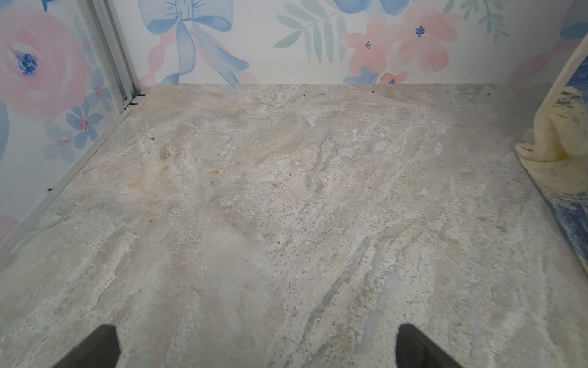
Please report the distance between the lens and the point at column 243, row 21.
401mm.
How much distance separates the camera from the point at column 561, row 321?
199mm.
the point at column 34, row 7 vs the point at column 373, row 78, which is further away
The point at column 373, row 78.
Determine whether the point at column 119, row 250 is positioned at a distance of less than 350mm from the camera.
Yep.
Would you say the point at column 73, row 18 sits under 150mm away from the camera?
Nope.
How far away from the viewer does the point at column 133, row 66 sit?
441mm.
